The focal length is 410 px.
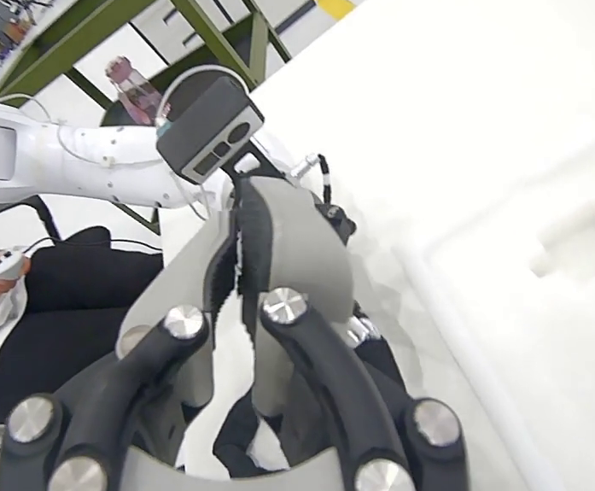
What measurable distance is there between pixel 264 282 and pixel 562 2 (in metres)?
0.466

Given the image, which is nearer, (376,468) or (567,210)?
(376,468)

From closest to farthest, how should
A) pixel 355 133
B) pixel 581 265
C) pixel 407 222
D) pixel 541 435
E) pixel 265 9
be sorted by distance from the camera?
1. pixel 541 435
2. pixel 581 265
3. pixel 407 222
4. pixel 355 133
5. pixel 265 9

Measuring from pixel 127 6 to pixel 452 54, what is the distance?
65.5 cm

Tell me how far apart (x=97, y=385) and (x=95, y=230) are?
3.196 ft

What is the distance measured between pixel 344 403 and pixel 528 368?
0.231 m

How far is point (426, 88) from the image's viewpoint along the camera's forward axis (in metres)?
0.436

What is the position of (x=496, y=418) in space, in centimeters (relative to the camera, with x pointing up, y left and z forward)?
(-9.9, -11.2, 25.1)

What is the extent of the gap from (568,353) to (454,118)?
0.238m

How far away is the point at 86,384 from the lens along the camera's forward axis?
0.074m

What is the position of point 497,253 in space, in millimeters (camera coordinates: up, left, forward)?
(-5, -136, 298)

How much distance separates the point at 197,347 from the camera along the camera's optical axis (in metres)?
0.080

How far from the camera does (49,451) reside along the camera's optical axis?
0.208ft

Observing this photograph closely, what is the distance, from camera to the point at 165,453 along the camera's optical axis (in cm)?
8.2

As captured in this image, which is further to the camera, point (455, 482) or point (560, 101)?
point (560, 101)

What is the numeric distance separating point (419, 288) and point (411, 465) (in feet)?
0.808

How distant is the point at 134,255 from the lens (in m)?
0.828

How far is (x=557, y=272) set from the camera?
276 millimetres

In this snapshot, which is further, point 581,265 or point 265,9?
point 265,9

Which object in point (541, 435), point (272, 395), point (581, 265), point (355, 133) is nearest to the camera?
point (272, 395)

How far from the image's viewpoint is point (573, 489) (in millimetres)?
223

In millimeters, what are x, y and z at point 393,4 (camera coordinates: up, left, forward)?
(321, -126, 527)

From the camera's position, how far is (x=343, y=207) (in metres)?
0.427
